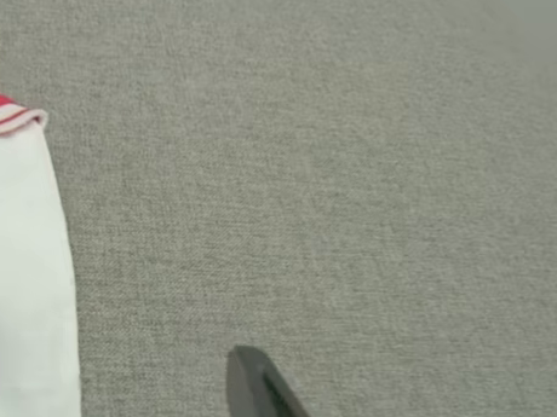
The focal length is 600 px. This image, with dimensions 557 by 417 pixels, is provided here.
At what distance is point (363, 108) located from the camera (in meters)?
0.267

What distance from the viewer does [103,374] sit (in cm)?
14.5

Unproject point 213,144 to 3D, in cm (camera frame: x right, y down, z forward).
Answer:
(-2.3, -2.2, 21.6)

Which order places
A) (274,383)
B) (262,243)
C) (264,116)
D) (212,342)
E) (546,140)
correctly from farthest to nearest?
1. (546,140)
2. (264,116)
3. (262,243)
4. (212,342)
5. (274,383)

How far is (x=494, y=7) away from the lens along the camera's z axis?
40.2 centimetres

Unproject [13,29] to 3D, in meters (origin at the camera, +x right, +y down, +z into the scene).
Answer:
(-0.095, -0.067, 0.215)

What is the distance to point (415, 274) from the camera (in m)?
0.214

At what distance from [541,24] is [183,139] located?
0.803 metres

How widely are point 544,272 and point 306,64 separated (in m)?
0.119

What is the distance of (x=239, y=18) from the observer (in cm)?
27.7

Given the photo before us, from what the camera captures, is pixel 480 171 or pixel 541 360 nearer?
pixel 541 360

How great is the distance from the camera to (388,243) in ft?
0.718

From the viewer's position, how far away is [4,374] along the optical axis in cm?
12.6

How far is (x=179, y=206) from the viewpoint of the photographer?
191mm

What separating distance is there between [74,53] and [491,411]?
0.595ft

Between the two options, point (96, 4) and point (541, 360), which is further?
point (96, 4)

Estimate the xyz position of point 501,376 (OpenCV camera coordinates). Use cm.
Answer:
(6.7, 5.2, 20.3)

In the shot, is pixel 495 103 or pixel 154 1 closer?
pixel 154 1

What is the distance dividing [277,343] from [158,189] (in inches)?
2.42

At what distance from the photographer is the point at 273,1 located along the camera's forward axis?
299mm

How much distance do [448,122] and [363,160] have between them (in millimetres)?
58

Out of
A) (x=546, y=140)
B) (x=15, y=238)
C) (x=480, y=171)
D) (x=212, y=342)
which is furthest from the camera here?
(x=546, y=140)

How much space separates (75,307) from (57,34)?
12.5 centimetres
